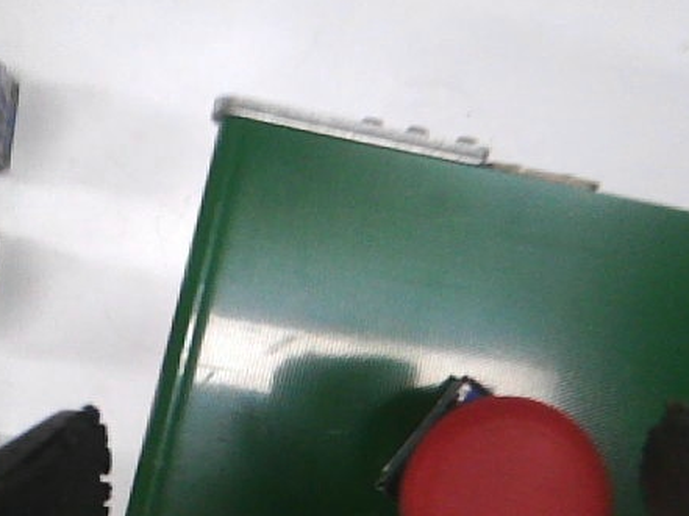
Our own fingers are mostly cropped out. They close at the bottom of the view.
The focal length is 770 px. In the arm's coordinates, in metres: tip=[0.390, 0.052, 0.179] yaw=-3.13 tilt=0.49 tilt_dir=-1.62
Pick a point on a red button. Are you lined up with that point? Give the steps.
Red button: at (506, 491)
Going straight down, the gripper lands at: (357, 452)
Offset right in the image: about 0.026 m
Offset up in the image: about 0.000 m
Image right, in the arm's axes = (cos(yaw), sin(yaw)) = (cos(-3.13), sin(-3.13)) = (-1.000, -0.012)
Image up, in the arm's axes = (-sin(yaw), cos(yaw)) = (0.012, -1.000)
Move = offset right * image right + offset up * image up = 0.026 * (-1.000, -0.012) + 0.000 * (0.012, -1.000) = (-0.026, 0.000) m
Goal = tip + move = (0.390, 0.052) + (-0.026, 0.000) = (0.364, 0.052) m
Distance to move = sqrt((-0.026)^2 + 0.000^2) = 0.026 m
Lined up (within 0.02 m)? 0.026 >= 0.02, so no
